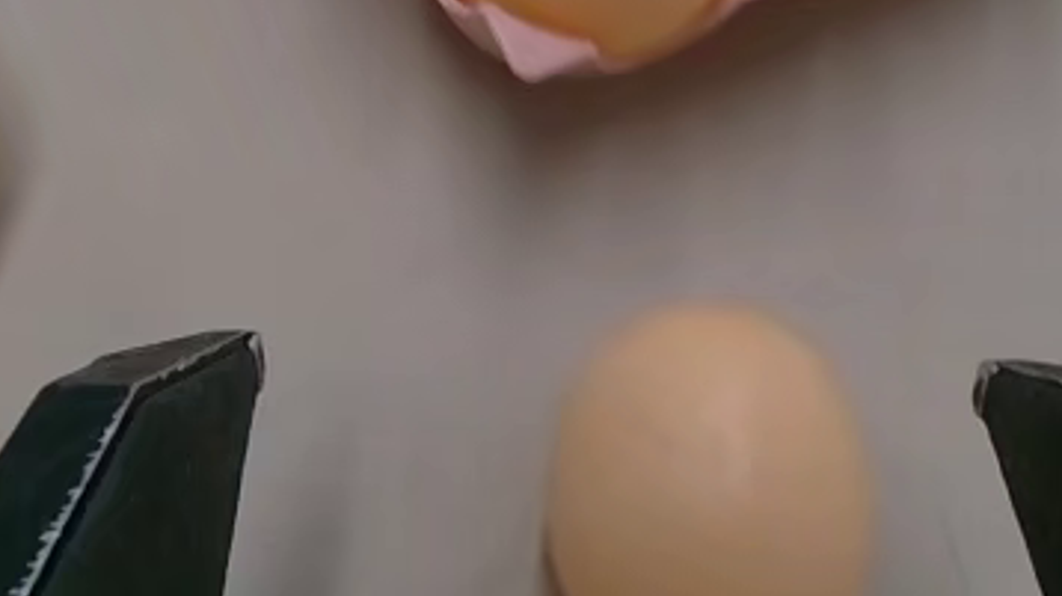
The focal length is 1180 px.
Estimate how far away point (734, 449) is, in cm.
12.5
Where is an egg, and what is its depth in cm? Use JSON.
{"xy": [710, 481], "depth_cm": 12.3}
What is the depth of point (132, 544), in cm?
6.9
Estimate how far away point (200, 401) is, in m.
0.084
